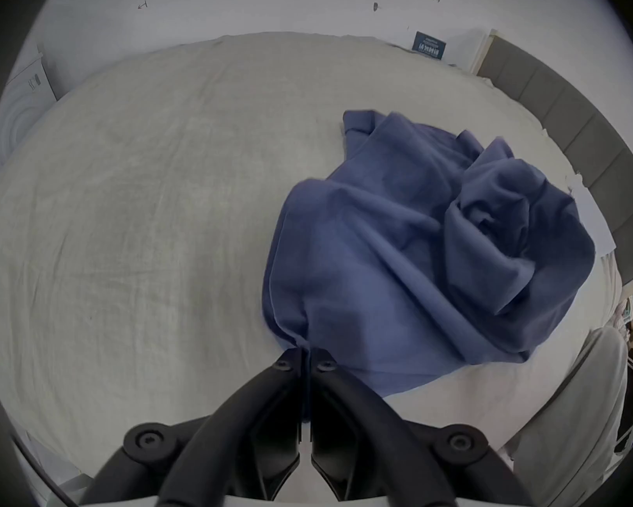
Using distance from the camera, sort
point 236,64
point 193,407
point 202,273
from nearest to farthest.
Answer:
point 193,407
point 202,273
point 236,64

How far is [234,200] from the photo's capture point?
180 millimetres

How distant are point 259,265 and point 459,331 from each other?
0.164 meters

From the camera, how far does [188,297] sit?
0.451ft

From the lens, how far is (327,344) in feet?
0.456

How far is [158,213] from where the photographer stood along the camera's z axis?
16.2cm

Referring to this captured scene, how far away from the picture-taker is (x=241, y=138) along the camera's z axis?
225 millimetres

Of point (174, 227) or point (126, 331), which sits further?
point (174, 227)

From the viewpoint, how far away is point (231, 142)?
219 millimetres

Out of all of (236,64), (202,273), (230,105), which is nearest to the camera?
(202,273)

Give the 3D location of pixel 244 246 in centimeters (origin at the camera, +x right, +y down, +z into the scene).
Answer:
(-5.5, -0.5, 16.2)

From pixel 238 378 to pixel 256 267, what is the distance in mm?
79

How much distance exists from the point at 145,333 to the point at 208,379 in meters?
0.058

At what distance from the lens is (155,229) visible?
0.155m

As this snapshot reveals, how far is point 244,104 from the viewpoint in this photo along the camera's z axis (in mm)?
269

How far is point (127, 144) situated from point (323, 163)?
0.274 meters

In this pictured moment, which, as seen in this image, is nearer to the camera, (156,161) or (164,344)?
(164,344)

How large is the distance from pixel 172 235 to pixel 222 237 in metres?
0.044

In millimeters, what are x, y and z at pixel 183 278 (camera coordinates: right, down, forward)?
(-98, 18, 143)

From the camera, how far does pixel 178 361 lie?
0.117m

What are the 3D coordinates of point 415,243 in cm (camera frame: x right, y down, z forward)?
(8.9, -0.9, 18.7)

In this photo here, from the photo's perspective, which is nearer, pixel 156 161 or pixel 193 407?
pixel 193 407

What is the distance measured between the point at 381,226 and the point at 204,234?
0.143 m
